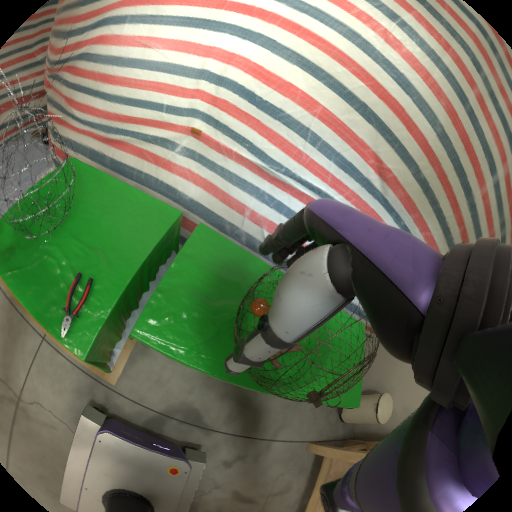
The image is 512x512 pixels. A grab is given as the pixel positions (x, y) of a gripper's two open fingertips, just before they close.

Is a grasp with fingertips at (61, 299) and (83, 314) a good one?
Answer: Yes

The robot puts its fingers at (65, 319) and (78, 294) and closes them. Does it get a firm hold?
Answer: No

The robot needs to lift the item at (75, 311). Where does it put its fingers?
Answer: [[63, 294], [85, 310]]

